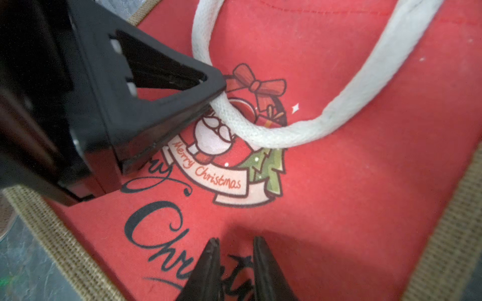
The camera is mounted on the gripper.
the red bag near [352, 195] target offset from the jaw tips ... Right by 6cm, up by 3cm and forward by 1cm.
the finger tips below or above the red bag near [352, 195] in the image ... Below.
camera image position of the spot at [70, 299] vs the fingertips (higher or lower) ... Lower.
